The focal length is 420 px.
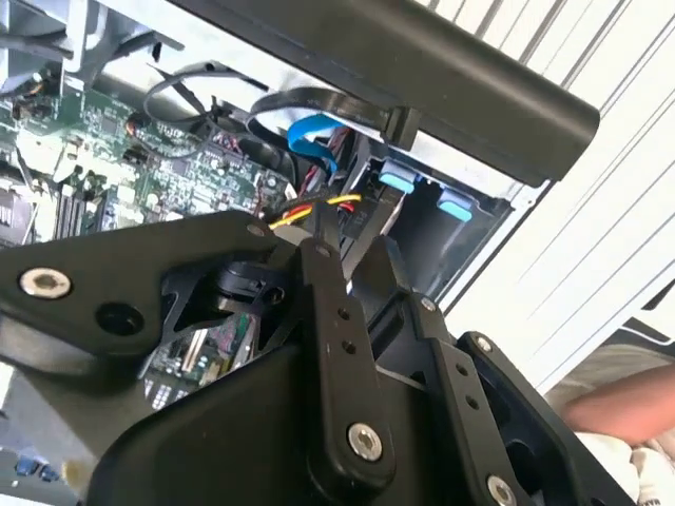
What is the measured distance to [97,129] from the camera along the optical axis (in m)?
0.32

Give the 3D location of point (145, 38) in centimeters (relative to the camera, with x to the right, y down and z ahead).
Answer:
(-9.6, -10.7, 20.6)

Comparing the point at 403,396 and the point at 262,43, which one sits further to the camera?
the point at 262,43

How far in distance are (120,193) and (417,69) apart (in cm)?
29.1

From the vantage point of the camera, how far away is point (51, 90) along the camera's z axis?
31.0 centimetres

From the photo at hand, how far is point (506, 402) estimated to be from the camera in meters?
0.10

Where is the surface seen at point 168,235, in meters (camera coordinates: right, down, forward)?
(-0.037, -0.004, 0.091)

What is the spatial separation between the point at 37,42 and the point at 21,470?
1.184ft

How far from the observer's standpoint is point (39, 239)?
0.38 metres

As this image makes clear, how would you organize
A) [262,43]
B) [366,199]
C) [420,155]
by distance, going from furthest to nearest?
[366,199], [420,155], [262,43]

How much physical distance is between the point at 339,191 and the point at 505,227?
8.5 cm

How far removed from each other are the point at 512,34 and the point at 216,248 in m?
0.31

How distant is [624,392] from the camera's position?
0.68 m

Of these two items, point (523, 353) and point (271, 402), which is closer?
point (271, 402)

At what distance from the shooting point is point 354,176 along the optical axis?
20.1 cm

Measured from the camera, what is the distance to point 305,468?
63mm

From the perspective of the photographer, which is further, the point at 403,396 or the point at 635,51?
the point at 635,51

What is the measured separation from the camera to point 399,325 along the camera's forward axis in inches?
4.49

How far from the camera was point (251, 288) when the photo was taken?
4.17 inches

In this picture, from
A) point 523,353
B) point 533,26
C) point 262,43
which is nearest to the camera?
point 262,43

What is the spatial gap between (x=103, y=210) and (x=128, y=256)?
0.33 meters

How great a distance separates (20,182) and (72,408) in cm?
36.9

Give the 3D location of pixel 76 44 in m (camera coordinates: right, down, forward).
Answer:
(-0.102, -0.081, 0.161)
